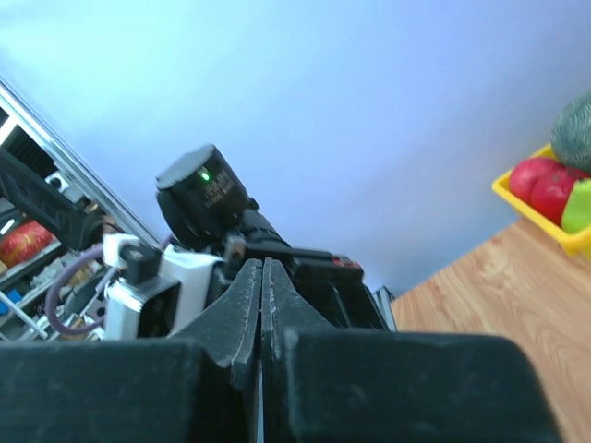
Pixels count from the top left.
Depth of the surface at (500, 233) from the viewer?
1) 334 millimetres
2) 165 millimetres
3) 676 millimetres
3)
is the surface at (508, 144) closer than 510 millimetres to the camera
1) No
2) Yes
1)
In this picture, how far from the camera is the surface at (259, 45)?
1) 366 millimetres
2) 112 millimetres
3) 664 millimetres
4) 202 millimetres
3)
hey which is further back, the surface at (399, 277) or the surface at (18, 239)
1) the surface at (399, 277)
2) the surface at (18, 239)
2)
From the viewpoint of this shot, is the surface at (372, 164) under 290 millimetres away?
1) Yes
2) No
2)
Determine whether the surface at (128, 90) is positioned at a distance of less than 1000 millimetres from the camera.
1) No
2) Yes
2)
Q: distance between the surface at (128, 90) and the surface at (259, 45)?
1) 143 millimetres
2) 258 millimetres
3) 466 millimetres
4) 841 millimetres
2)
